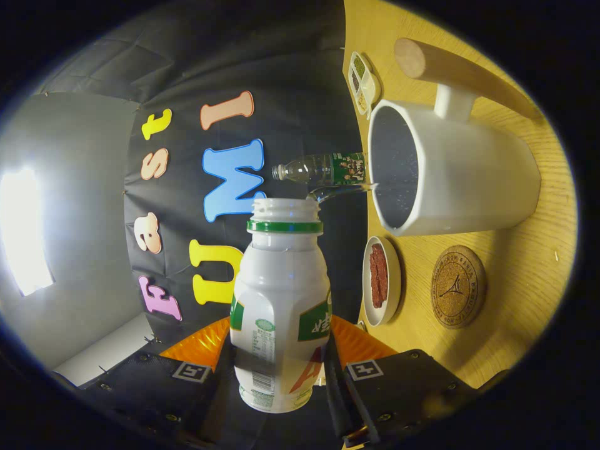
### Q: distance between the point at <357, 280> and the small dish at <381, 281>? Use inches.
about 16.5 in

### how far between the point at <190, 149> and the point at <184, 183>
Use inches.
about 7.6 in

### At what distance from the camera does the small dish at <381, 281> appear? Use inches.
about 12.0 in

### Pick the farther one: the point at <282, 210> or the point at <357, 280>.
the point at <357, 280>

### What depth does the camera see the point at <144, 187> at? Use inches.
about 34.7 in

